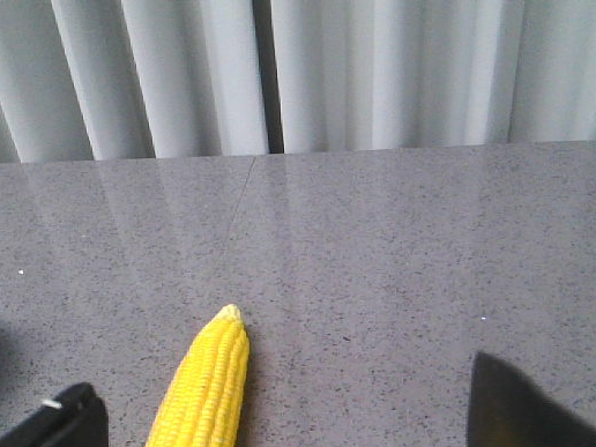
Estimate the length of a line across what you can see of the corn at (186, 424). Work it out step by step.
Physical span ≈ 4.6 cm
Edges: (157, 414), (234, 440)
Span in the image = √((234 − 157)² + (440 − 414)²) = 81 px
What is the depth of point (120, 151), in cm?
78.2
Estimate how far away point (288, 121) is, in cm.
73.1
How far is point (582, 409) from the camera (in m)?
0.359
